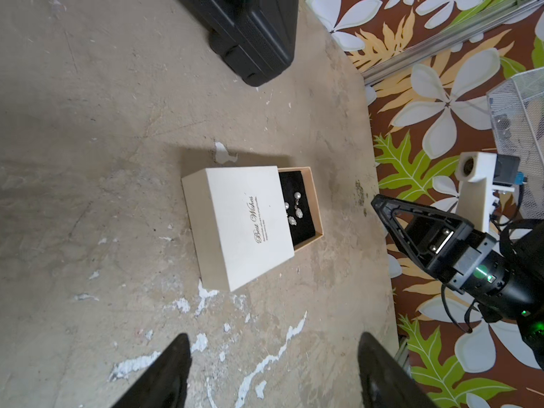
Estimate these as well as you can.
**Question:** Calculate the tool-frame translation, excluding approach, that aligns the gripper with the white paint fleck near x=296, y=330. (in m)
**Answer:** 0.022 meters to the right and 0.171 meters down.

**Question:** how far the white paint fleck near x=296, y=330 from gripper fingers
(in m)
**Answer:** Approx. 0.223 meters.

